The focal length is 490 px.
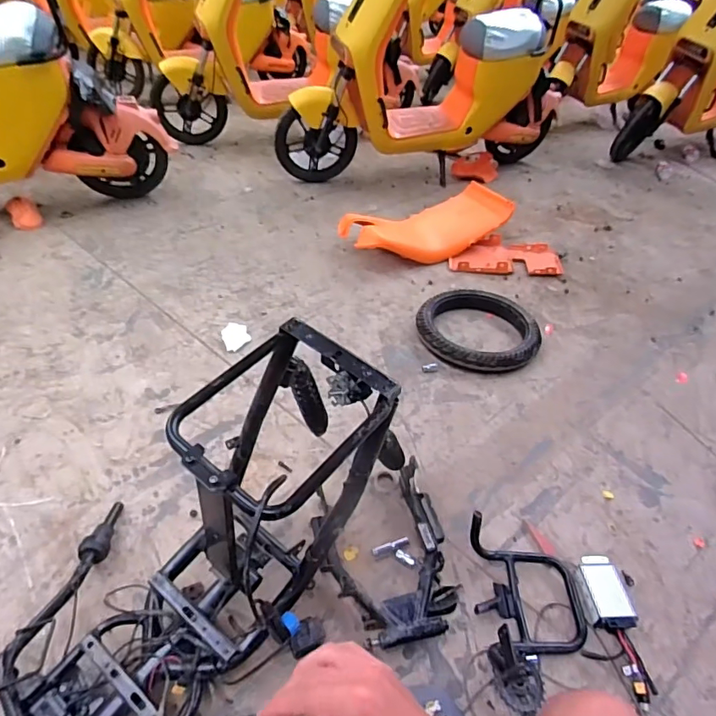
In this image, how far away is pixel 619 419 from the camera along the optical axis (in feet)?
4.29

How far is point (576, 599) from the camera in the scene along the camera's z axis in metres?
0.92

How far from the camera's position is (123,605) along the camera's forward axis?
0.87 meters

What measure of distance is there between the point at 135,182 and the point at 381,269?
3.785 ft

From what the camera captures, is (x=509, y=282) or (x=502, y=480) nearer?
(x=502, y=480)

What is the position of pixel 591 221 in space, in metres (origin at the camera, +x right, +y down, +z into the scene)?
(1.052, -0.617, 2.217)

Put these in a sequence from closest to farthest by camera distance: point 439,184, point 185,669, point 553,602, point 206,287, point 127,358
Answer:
point 185,669
point 553,602
point 127,358
point 206,287
point 439,184

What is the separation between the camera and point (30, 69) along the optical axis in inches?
64.31

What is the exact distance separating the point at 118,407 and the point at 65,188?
4.497ft

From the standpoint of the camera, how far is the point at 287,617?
2.373ft

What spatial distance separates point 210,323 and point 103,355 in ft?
1.00

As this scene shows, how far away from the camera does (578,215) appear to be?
2.28m

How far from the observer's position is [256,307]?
5.182 ft

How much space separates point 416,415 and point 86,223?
1574 millimetres

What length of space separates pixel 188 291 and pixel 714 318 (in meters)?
1.78

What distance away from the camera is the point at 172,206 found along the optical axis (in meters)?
2.11

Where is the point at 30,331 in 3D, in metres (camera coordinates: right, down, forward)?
(-0.955, -0.078, 1.430)

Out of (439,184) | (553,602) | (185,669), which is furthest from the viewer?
(439,184)

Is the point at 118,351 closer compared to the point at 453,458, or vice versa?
the point at 453,458

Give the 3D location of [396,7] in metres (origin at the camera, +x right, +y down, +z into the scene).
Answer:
(0.140, -1.280, 1.792)

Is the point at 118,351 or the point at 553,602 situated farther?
the point at 118,351

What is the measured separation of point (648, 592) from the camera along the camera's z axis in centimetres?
96.8

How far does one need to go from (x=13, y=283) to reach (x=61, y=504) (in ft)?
3.08
